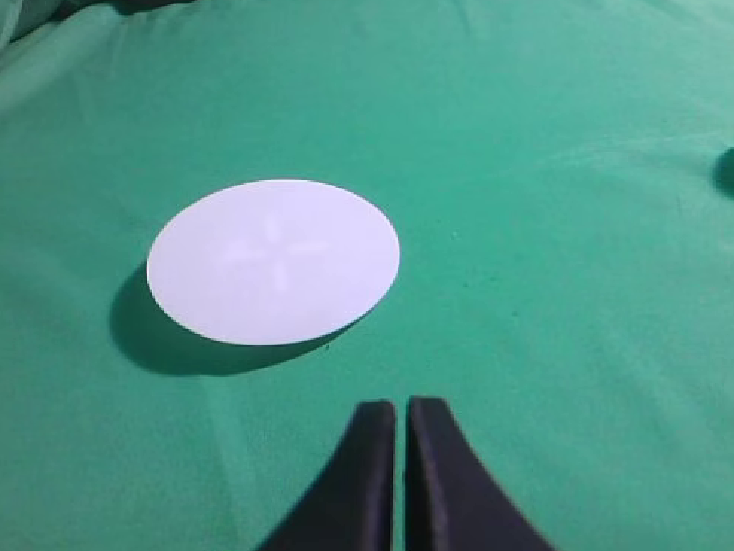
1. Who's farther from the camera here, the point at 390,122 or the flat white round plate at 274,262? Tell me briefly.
Looks like the point at 390,122.
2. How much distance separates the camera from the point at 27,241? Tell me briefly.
Approximately 401 mm.
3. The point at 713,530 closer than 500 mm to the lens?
yes
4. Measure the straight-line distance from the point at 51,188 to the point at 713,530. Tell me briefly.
Close to 388 mm.
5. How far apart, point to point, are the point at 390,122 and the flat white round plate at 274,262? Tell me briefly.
Straight line: 144 mm.
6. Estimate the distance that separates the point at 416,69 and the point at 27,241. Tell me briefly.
My estimate is 265 mm.
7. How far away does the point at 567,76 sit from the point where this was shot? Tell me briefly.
Close to 455 mm.
